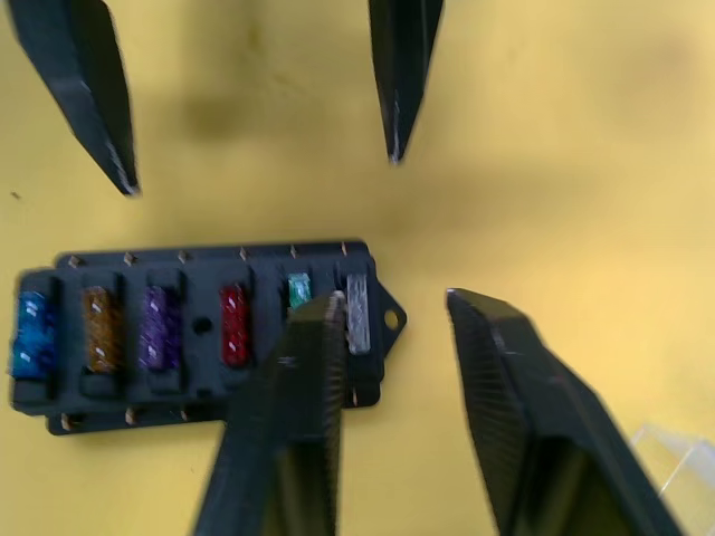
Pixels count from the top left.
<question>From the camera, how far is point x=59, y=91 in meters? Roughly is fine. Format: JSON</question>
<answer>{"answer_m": 0.10}</answer>
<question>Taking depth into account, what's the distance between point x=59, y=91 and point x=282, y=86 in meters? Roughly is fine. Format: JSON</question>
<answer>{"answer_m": 0.08}</answer>
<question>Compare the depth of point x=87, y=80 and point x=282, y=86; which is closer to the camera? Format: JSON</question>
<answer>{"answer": "point x=87, y=80"}</answer>
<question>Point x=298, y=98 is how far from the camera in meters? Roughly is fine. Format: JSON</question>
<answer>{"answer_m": 0.16}</answer>
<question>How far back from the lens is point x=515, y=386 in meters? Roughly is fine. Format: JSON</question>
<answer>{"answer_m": 0.06}</answer>
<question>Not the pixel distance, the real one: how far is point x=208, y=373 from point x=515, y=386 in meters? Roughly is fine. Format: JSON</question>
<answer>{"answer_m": 0.08}</answer>
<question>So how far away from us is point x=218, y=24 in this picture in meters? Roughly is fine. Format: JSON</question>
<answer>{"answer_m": 0.16}</answer>
